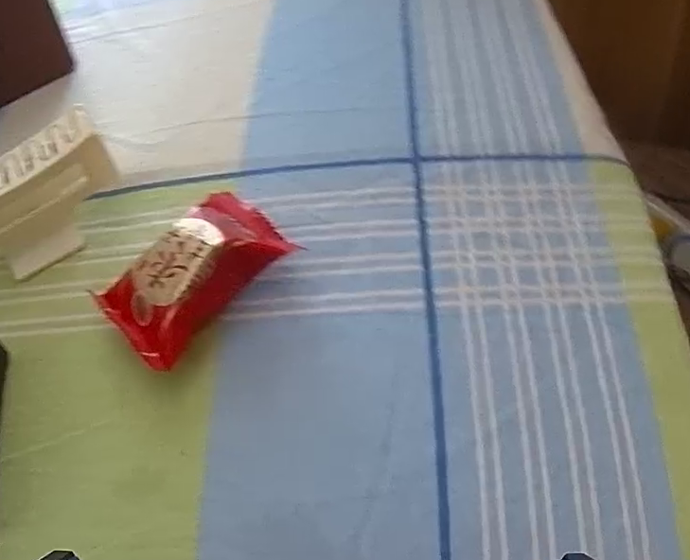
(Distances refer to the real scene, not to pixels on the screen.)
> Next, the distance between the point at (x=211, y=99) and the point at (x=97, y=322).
It comes to 13.5 centimeters.
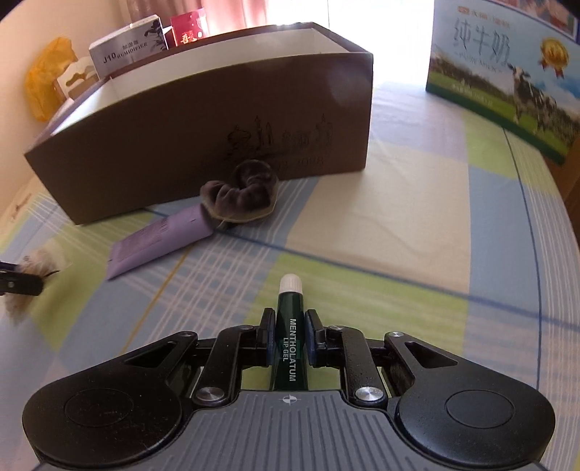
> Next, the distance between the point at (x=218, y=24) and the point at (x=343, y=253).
It comes to 157.8 centimeters.
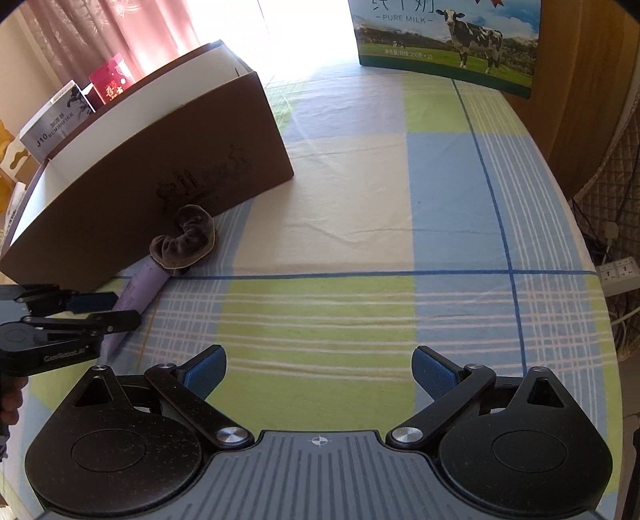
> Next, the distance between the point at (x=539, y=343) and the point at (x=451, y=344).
It comes to 6.7 centimeters.
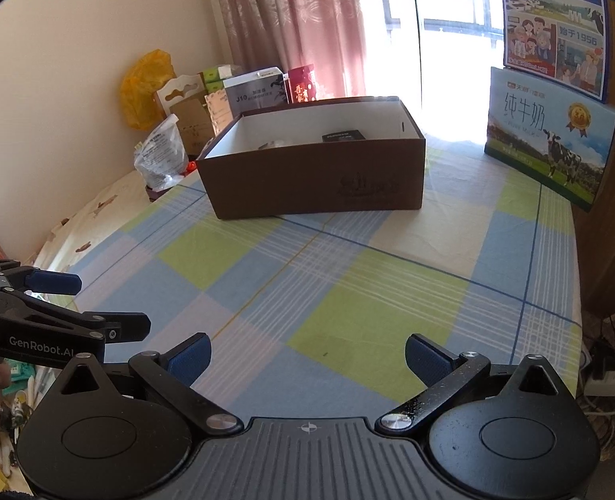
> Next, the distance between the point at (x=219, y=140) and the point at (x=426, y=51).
It comes to 146.4 centimeters.
